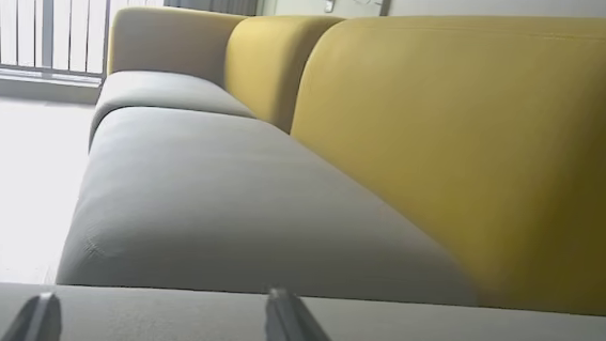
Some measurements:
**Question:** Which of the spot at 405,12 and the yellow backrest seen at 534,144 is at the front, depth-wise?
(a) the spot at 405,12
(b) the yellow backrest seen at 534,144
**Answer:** (b) the yellow backrest seen at 534,144

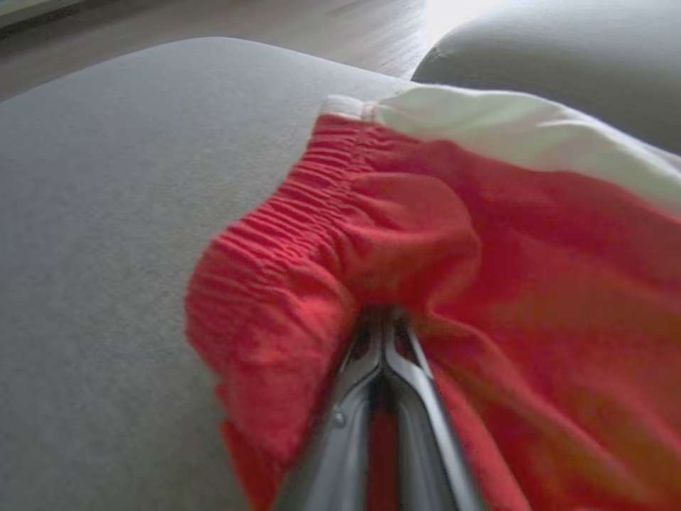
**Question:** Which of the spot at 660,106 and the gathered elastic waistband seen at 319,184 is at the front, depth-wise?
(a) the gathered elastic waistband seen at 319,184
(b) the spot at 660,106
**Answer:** (a) the gathered elastic waistband seen at 319,184

